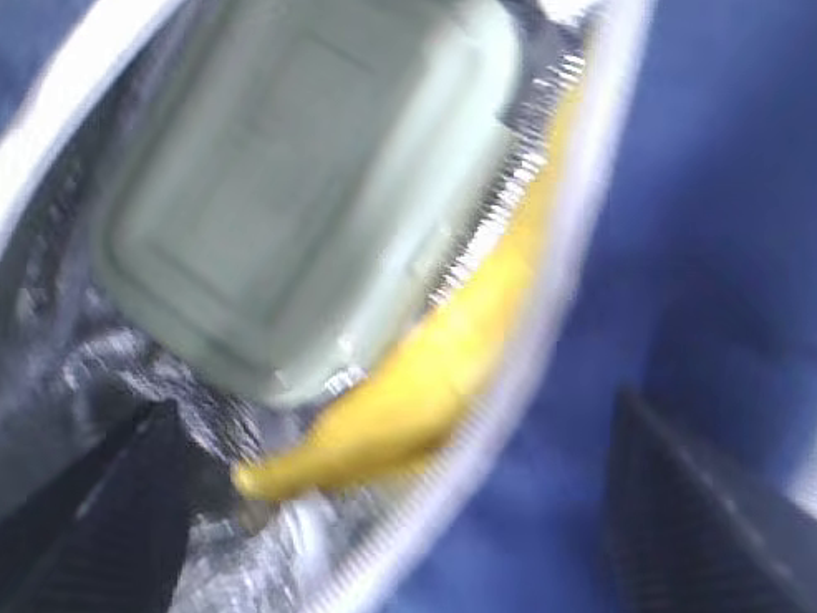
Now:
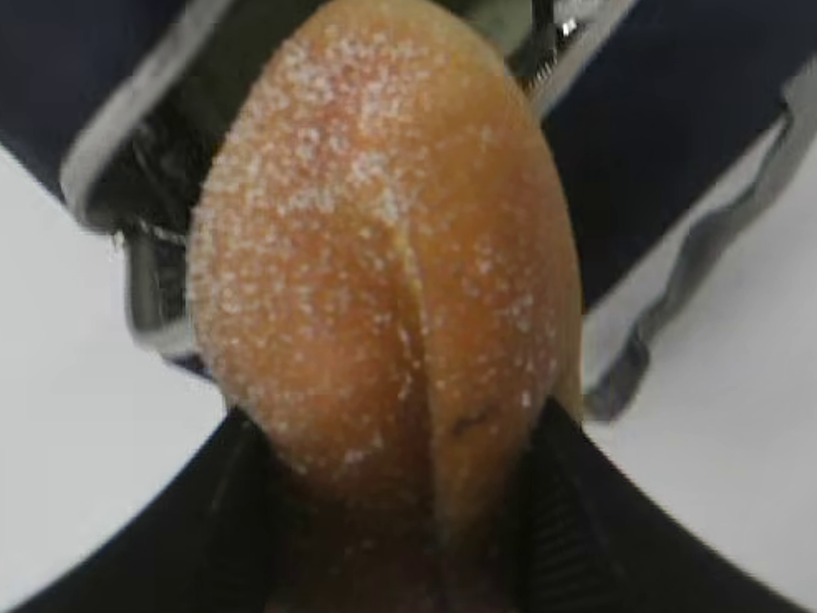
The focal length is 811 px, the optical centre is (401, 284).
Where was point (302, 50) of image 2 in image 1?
moved
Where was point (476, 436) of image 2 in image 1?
moved
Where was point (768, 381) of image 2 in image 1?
out of view
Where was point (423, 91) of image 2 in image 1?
moved
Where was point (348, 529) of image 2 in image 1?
out of view
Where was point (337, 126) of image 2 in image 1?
moved
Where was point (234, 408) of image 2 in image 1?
on the gripper
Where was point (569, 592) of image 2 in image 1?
on the gripper
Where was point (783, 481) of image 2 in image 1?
out of view
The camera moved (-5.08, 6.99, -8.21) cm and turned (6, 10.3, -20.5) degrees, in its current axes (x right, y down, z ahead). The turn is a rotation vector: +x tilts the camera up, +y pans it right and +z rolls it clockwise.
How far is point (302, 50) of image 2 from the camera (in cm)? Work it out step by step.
Same point in image 1: it moved, so can't triangulate
Depth ~ 9.8 cm
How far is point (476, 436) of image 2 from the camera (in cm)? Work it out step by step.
Same point in image 1: it moved, so can't triangulate
Depth ~ 9.7 cm
